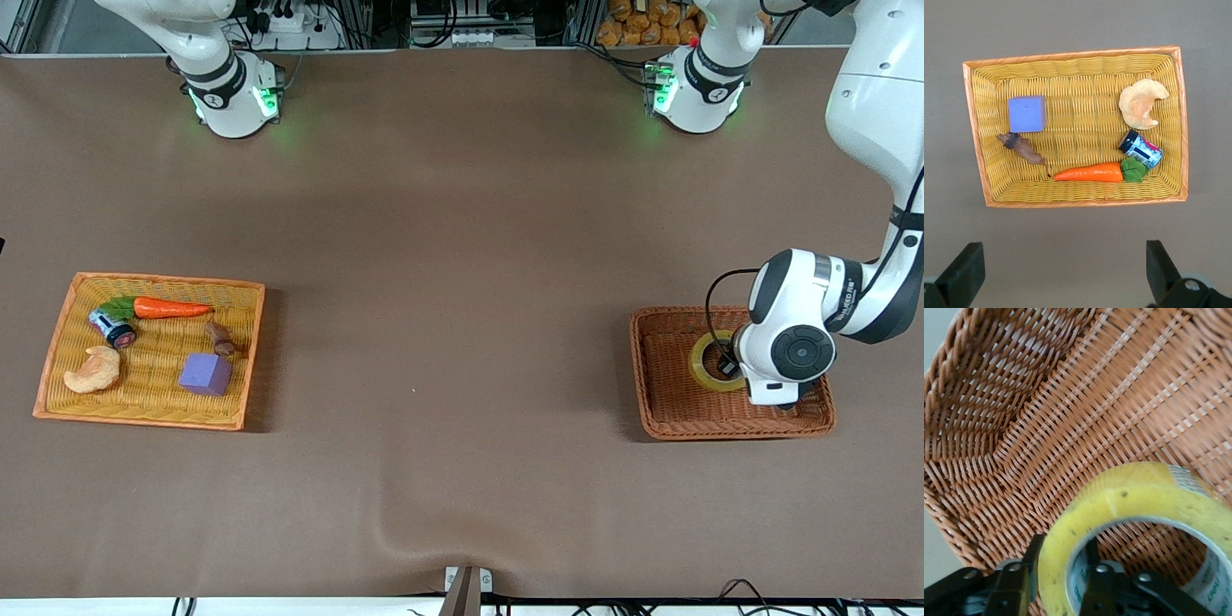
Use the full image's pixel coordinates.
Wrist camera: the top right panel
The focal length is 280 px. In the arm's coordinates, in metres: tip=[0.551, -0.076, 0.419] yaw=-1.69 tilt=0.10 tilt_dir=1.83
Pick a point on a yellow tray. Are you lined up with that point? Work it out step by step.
Yellow tray: at (1069, 54)
Where the gripper would land: (1096, 142)
Error right in the picture ≈ -0.044 m
Error up in the picture ≈ 0.166 m
Picture right, in the arm's axes = (cos(yaw), sin(yaw)) = (cos(-1.69), sin(-1.69)) = (-0.119, -0.993)
Picture up, in the arm's axes = (-sin(yaw), cos(yaw)) = (0.993, -0.119)
Move = error right × picture right + error up × picture up = -0.044 × (-0.119, -0.993) + 0.166 × (0.993, -0.119) = (0.170, 0.024) m
New position = tip + move = (0.551, -0.076) + (0.170, 0.024) = (0.721, -0.052) m
Length of the move = √(0.170² + 0.024²) = 0.172 m
Lined up (within 0.02 m)? 0.172 ≥ 0.02, so no
